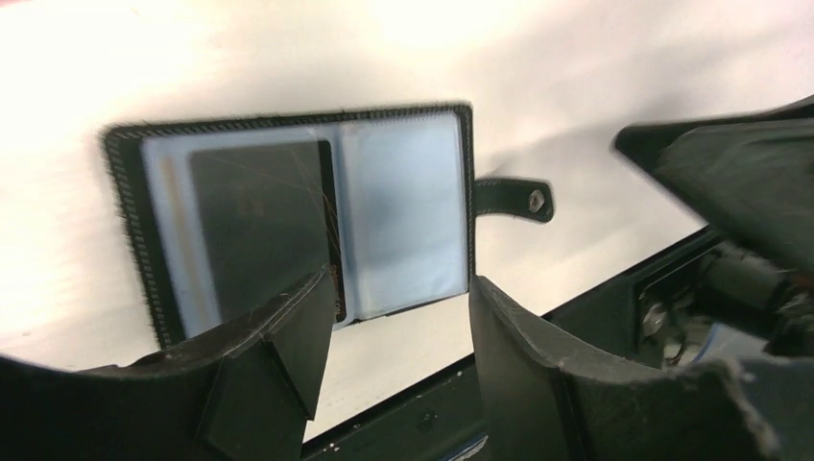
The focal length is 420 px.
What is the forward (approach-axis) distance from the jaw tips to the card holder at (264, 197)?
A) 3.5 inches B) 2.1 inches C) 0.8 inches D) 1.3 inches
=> D
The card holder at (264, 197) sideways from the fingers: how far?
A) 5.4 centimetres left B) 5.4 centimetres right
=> A
